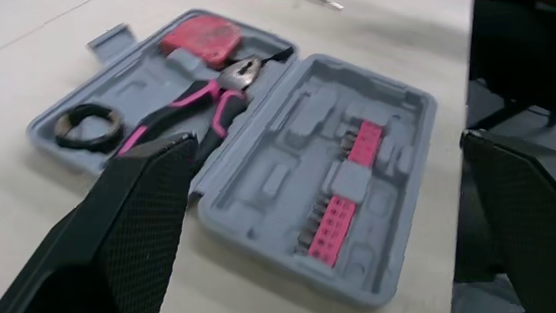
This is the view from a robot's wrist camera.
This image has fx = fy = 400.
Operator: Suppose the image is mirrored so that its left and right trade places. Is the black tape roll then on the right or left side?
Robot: right
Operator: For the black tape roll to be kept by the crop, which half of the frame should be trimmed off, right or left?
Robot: right
